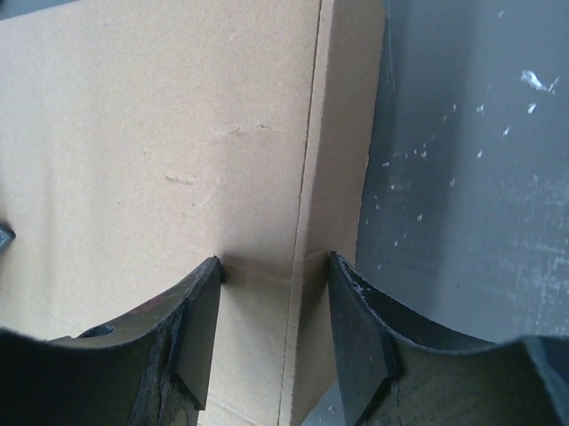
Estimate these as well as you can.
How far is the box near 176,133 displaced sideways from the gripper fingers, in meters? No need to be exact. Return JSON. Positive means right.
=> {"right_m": -0.04}
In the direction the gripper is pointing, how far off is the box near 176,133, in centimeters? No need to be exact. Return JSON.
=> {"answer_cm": 4}
